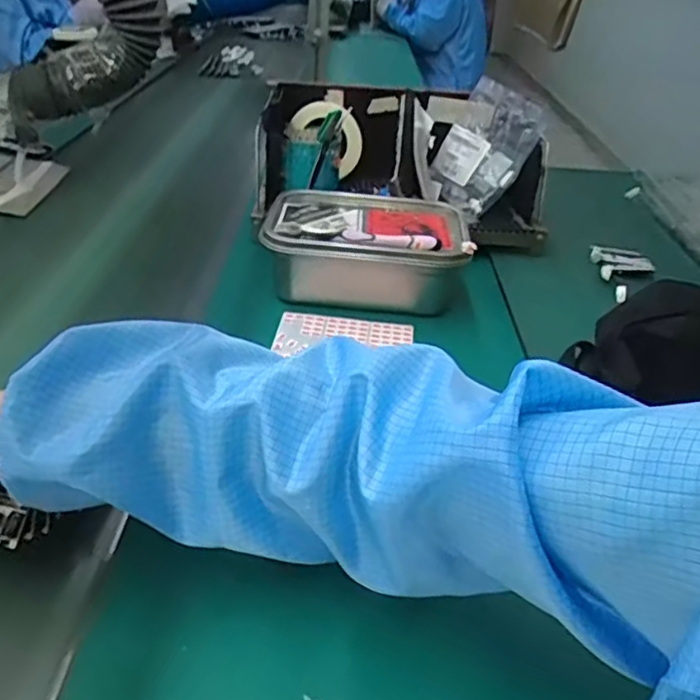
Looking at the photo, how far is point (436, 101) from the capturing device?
0.985m

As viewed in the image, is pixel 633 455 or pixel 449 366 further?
pixel 449 366

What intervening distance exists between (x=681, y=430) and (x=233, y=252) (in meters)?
0.624

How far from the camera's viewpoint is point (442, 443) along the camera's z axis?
0.287m

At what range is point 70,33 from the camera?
4.980 feet

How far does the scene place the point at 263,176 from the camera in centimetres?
84.7

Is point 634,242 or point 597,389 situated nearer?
point 597,389

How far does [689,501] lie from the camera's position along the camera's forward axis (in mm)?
228

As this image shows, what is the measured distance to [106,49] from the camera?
35.73 inches

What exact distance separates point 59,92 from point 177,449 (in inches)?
28.79

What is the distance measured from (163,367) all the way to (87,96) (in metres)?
0.718

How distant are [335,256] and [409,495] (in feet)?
1.404

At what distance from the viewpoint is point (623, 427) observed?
0.845 ft

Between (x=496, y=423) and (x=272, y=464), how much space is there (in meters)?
0.133

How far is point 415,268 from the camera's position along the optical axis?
701mm

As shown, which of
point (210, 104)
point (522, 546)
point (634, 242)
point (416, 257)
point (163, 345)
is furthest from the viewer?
point (210, 104)

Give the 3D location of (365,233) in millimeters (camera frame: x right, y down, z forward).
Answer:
(17, -132, 710)

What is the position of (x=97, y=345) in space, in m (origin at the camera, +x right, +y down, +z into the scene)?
(-0.162, -0.003, 0.404)

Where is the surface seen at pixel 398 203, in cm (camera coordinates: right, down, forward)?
(6.2, -18.8, 81.0)

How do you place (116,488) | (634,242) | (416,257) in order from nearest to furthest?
(116,488) → (416,257) → (634,242)

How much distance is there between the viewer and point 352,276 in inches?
28.00

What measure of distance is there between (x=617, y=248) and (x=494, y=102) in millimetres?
275

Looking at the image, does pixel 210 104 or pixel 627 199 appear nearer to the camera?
pixel 627 199
